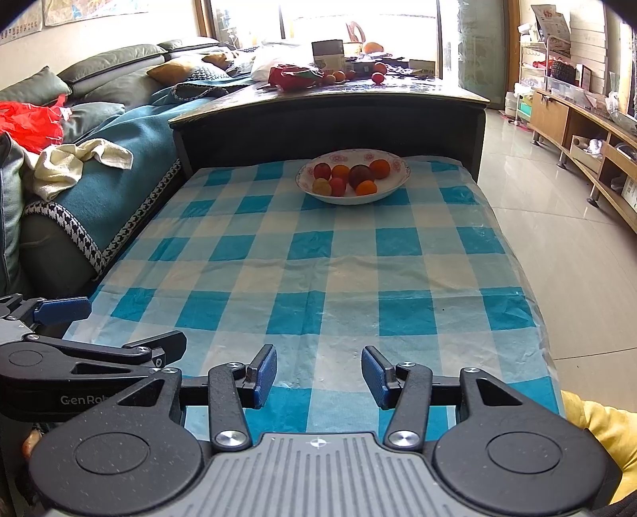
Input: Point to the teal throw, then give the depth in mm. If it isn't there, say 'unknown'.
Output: x=118, y=195, 405 mm
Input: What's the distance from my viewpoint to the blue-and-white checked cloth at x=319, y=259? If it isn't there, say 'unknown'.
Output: It's 352 mm away.
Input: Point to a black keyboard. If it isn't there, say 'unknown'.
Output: unknown
